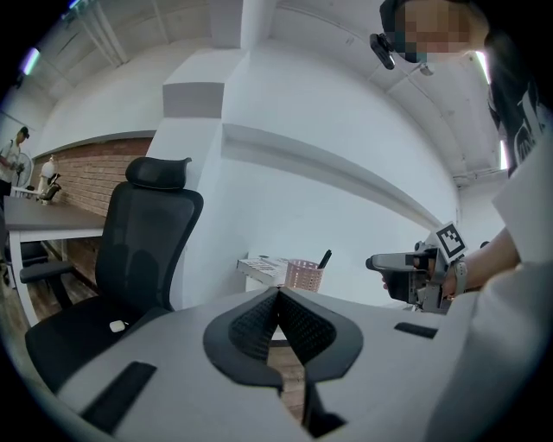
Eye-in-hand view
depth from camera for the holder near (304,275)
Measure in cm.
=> 26.0 centimeters or so.
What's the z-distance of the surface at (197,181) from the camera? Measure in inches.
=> 22.4 inches, roughly.
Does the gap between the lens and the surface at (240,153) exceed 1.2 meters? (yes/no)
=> No.
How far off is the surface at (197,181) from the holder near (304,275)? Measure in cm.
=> approx 62.6 centimeters
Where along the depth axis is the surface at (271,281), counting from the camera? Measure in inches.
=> I'd estimate 13.9 inches.
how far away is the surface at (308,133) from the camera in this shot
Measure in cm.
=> It's roughly 74.3 centimeters from the lens.
